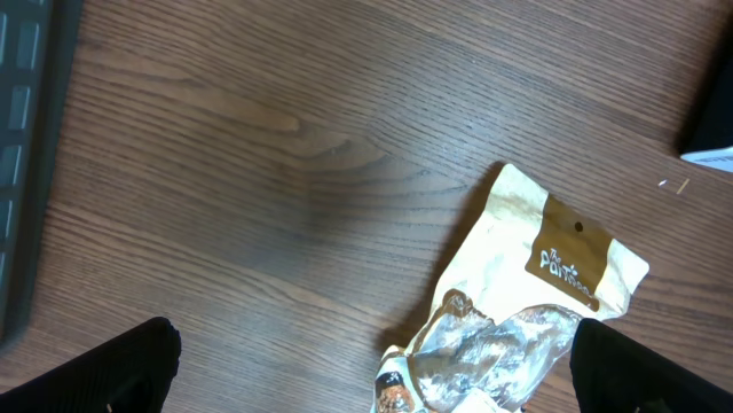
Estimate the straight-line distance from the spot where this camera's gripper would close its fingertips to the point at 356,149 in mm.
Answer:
200

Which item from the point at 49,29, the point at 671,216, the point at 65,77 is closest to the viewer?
the point at 49,29

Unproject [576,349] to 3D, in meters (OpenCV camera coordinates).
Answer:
(0.050, 0.034, 0.089)

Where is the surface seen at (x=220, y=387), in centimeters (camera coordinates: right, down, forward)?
(-12.9, 15.6, 32.1)

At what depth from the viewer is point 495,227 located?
0.266 m

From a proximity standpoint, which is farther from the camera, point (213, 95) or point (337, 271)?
point (337, 271)

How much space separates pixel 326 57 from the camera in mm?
266

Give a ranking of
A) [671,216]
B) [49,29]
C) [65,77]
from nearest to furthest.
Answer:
[49,29] < [65,77] < [671,216]

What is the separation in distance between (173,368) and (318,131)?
0.208m

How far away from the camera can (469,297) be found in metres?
0.274

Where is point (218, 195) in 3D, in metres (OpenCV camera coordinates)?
(-0.116, -0.009, 0.286)

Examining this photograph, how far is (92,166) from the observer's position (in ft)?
0.920

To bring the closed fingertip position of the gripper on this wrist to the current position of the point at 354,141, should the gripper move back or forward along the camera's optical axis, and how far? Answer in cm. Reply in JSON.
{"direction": "forward", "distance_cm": 18.3}

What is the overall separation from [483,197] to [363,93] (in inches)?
4.75

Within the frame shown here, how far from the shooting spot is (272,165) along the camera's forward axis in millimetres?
281

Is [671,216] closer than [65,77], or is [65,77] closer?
[65,77]

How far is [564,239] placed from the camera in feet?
0.892

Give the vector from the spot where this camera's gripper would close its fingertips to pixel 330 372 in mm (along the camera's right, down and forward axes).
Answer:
(-32, 108, 223)

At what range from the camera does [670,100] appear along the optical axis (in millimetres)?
273

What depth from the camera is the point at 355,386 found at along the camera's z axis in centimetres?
32.2

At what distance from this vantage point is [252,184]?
284mm

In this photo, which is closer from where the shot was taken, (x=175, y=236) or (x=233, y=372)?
(x=175, y=236)

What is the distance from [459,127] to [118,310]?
0.312 metres

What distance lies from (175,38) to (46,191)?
0.154 metres

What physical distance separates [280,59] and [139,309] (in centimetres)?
23.2

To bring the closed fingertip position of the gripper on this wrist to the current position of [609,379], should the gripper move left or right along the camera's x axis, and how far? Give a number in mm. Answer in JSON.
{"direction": "right", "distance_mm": 51}

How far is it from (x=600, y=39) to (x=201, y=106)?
0.962 feet
